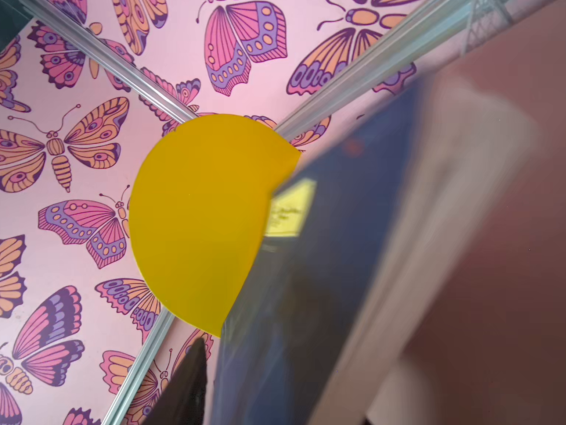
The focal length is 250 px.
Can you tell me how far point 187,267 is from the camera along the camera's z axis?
0.208m

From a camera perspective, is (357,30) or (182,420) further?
(357,30)

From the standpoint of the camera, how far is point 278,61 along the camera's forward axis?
14.68 inches

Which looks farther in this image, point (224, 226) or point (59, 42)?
point (59, 42)

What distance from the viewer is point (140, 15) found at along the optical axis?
1.300 ft

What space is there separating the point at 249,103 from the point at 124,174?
1.068 feet

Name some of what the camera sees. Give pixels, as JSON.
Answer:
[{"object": "navy book", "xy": [326, 261]}]

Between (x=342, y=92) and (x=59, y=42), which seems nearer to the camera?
(x=342, y=92)

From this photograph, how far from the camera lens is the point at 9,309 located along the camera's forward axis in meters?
0.419

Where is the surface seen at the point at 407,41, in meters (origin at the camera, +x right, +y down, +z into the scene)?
(0.122, -0.160, 0.263)

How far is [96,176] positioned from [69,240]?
139 mm

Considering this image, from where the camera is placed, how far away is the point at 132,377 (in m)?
0.491

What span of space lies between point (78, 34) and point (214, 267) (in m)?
0.609

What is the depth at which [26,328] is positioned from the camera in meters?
0.429

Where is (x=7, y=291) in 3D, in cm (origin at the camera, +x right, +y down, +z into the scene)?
(-53.4, 14.4, 41.9)

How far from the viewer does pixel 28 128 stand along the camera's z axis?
449 millimetres

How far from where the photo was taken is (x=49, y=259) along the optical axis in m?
0.454

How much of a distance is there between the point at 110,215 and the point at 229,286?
44.8 centimetres
